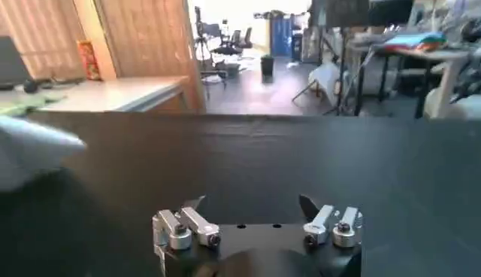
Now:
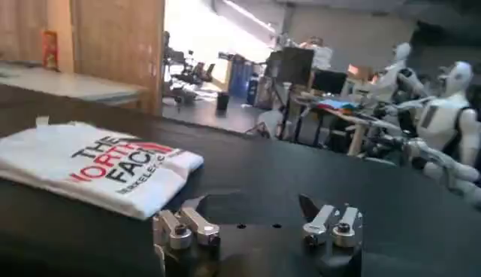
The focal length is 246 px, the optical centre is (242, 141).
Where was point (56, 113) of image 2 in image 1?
[95, 138]
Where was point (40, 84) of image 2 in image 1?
[85, 101]
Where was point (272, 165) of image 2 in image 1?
[366, 167]
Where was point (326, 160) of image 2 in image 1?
[442, 138]
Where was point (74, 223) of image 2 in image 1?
out of view
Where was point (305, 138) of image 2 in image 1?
[369, 87]
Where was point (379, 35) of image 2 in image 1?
out of view
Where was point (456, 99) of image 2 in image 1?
out of view
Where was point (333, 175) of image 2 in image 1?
[468, 165]
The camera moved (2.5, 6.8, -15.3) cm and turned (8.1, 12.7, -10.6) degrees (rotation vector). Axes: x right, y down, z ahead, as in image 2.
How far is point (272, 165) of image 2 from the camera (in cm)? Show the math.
In image 1: (366, 167)
Lens distortion: small
With the camera's turn undone = (366, 167) rotated by (-8.1, -12.7, 10.6) degrees = (297, 216)
Parallax in y = 216 - 165 = 51 px
Pixels from centre = 216 - 141 = 75 px
Depth = (focal length * move down - pixels from centre * move ahead) / parallax = (246 * 6.8 - 75 * (-15.3)) / 51 = (1672.8 - (-1147.5)) / 51 = 2820.3 / 51 = 55.3 cm
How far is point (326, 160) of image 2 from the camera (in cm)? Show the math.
In image 1: (442, 138)
Lens distortion: small
With the camera's turn undone = (442, 138) rotated by (-8.1, -12.7, 10.6) degrees = (361, 199)
Parallax in y = 199 - 160 = 39 px
Pixels from centre = 199 - 141 = 58 px
Depth = (focal length * move down - pixels from centre * move ahead) / parallax = (246 * 6.8 - 58 * (-15.3)) / 39 = (1672.8 - (-887.4)) / 39 = 2560.2 / 39 = 65.6 cm
